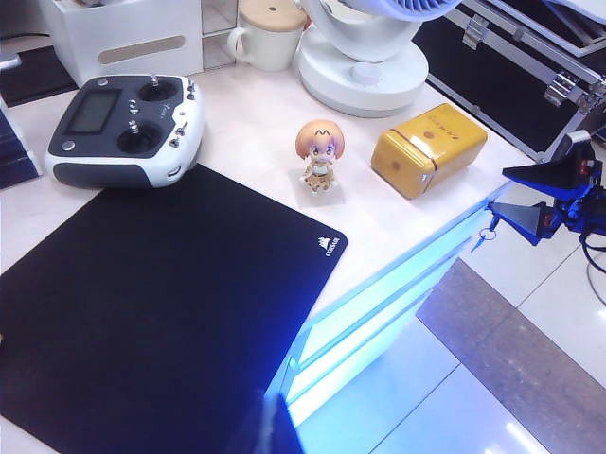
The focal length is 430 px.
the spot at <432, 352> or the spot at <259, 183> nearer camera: The spot at <259, 183>
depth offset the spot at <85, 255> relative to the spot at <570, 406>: -0.781 metres
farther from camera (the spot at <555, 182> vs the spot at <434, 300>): The spot at <434, 300>
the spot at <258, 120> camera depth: 0.613 metres
